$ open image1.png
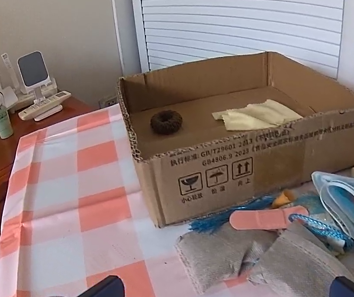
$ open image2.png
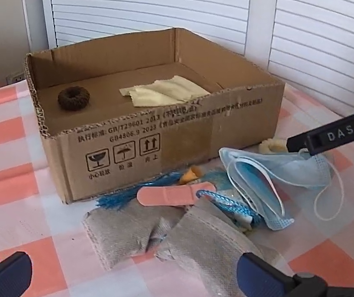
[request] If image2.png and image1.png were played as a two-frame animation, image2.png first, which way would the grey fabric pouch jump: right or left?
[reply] right
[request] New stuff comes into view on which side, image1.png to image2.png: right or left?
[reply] right
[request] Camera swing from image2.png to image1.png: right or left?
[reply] left
